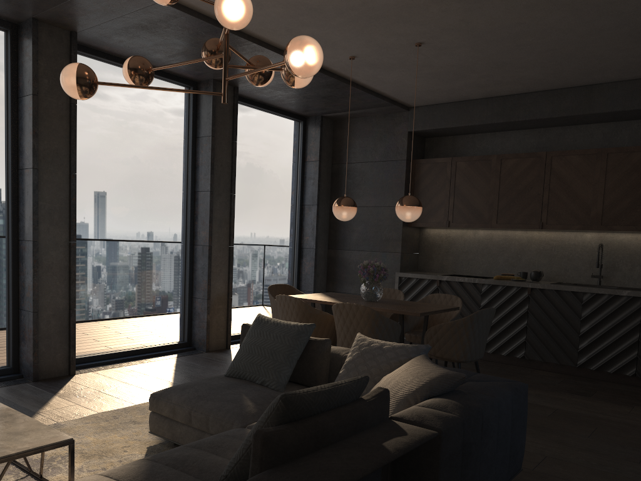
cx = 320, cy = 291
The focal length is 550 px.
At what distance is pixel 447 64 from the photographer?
5.31 meters

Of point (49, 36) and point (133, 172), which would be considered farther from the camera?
point (133, 172)

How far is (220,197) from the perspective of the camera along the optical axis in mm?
6244

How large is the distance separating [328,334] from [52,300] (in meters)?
2.43

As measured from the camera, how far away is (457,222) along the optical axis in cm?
686

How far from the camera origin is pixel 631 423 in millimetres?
4335

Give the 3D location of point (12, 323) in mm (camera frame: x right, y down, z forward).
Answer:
(-2677, 281, 4810)

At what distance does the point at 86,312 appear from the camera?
17.7 ft

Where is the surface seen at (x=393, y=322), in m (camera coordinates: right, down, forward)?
(0.58, 0.25, 4.39)

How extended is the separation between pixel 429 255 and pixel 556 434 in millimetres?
3834

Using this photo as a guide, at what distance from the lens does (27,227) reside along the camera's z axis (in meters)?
4.67

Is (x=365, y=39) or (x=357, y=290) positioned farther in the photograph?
(x=357, y=290)

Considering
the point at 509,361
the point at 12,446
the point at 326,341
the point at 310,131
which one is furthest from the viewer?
the point at 310,131

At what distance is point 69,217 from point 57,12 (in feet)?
5.38

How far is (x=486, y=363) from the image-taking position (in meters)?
6.33

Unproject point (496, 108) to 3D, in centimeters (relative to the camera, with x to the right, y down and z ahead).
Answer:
(202, -210, 636)

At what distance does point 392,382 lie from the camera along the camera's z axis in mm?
2888

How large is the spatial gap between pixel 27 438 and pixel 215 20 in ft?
11.4

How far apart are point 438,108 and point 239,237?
2.93m

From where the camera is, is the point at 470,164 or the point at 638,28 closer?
the point at 638,28

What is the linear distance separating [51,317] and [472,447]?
389cm

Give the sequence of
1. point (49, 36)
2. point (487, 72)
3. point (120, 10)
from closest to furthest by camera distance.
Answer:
point (120, 10) < point (49, 36) < point (487, 72)

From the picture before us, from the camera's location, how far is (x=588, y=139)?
623 centimetres
